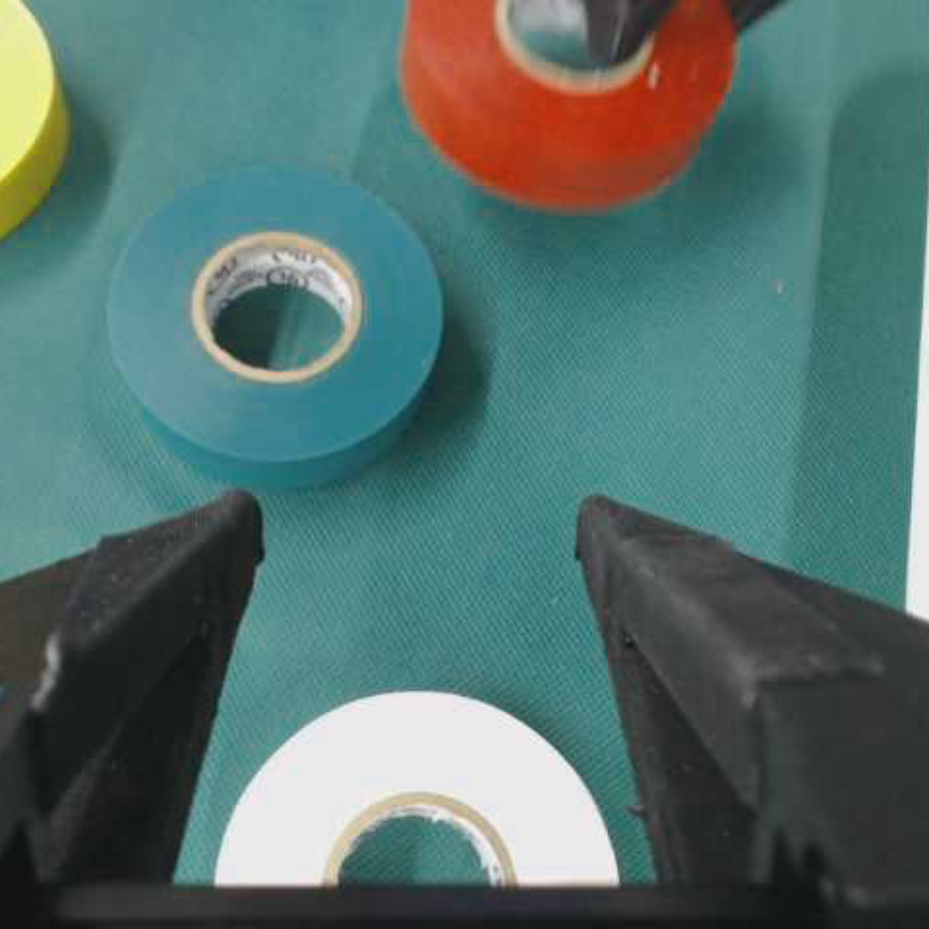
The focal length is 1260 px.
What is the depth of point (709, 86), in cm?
25.4
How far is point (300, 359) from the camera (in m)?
0.287
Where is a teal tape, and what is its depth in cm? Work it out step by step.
Location: (308, 231)
Endpoints: (184, 194), (378, 453)
Size in the image = √((378 - 184)² + (453 - 194)²) = 324 px
Real size ≈ 7.3 cm
Distance from the camera = focal length · real size / size in the image = 1260 · 7.3 / 324 = 28.4 cm
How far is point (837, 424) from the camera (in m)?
0.292
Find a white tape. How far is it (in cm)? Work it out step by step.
Location: (449, 759)
Endpoints: (246, 789), (587, 789)
Size in the image = 587 - 246 = 341 px
Real size ≈ 6.4 cm
Distance from the camera = focal length · real size / size in the image = 1260 · 6.4 / 341 = 23.6 cm
